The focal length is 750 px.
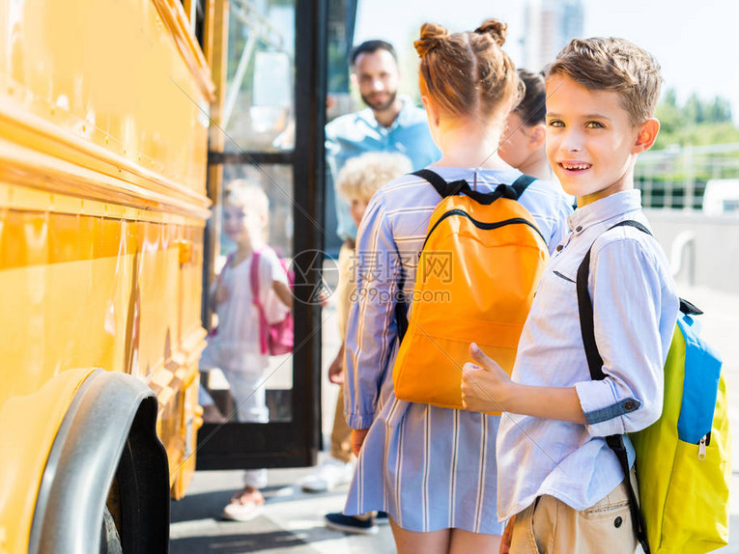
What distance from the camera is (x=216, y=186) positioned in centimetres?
347

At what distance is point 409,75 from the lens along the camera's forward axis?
1202cm

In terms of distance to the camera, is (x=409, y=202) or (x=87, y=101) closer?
(x=87, y=101)

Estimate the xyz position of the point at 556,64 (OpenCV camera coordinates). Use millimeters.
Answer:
(359, -408, 1442)

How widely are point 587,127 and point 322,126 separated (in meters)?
2.12

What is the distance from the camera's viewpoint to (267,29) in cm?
345

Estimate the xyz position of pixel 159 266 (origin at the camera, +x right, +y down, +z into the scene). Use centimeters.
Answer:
(-57, -3, 206)

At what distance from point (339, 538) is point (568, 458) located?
2.11 m

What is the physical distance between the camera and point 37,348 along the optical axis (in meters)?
1.00

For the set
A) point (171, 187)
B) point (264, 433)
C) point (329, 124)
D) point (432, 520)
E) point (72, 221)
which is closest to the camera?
point (72, 221)

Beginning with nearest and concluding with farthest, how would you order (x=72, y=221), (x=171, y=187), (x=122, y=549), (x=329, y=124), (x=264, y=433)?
(x=72, y=221)
(x=122, y=549)
(x=171, y=187)
(x=264, y=433)
(x=329, y=124)

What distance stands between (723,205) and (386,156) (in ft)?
40.9

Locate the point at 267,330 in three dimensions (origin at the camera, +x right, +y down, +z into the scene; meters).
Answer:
(-0.47, 0.25, 3.46)

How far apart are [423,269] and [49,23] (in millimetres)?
978

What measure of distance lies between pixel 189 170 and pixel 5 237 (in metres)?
1.85

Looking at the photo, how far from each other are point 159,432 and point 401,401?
2.15 feet

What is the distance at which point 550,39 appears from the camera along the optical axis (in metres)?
59.5

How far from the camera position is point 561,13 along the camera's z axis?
61448mm

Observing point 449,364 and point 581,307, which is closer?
point 581,307

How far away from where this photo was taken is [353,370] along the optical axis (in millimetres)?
1984

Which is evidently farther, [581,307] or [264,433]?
[264,433]

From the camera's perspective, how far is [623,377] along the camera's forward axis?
49.3 inches

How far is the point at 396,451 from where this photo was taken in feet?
6.11
